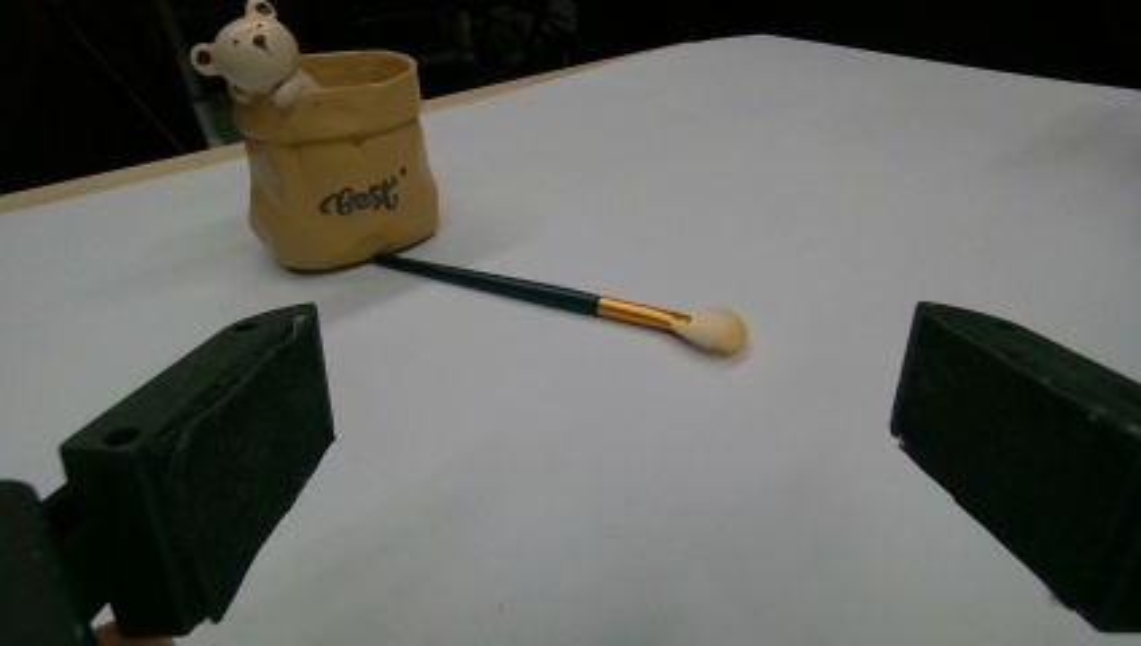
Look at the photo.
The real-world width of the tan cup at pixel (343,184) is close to 3 inches.
